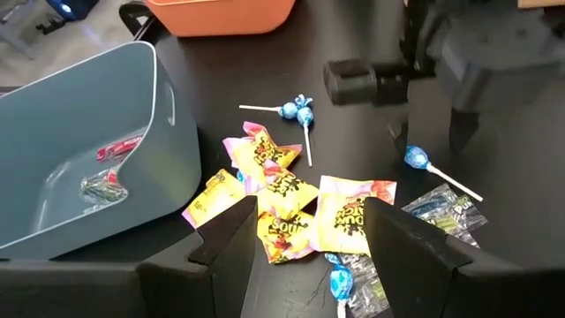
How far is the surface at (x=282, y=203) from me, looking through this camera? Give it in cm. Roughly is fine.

Looks like 27 cm.

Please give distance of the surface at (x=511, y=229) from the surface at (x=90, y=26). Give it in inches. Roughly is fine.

Best guess: 134 in.

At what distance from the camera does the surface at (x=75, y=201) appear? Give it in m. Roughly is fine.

0.39 m from the camera.

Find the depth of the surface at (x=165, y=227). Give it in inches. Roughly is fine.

Roughly 13 in from the viewpoint.

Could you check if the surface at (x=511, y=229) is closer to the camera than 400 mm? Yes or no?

Yes

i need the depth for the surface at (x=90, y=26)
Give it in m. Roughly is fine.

The surface at (x=90, y=26) sits about 2.64 m away.

